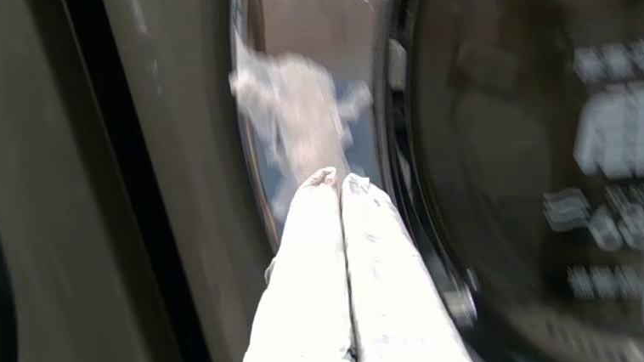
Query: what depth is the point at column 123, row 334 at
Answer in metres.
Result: Somewhere near 0.374 metres.
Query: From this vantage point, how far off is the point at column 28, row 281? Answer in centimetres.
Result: About 34.8 centimetres from the camera.
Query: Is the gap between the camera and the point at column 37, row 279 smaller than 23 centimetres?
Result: no
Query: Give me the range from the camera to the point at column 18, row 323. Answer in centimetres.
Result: That's 35.4 centimetres.
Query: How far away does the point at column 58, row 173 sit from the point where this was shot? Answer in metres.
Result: That's 0.344 metres.
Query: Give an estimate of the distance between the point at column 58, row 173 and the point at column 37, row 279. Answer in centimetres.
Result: I'd say 7.1 centimetres.
